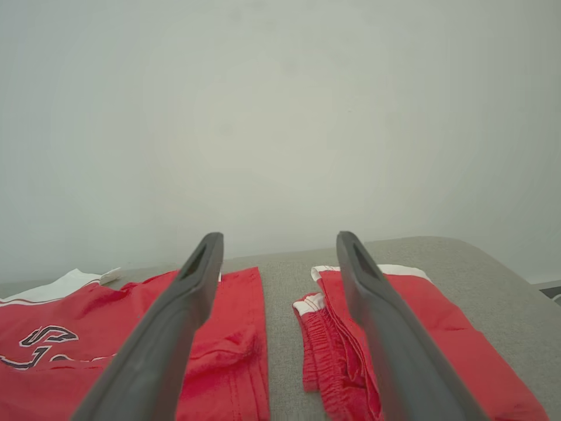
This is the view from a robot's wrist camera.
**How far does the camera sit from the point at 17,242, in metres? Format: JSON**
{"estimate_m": 0.604}

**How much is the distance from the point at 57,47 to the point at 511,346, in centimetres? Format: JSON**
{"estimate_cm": 75.4}

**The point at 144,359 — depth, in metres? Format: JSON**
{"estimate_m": 0.061}

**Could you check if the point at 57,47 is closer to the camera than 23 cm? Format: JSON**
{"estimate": false}

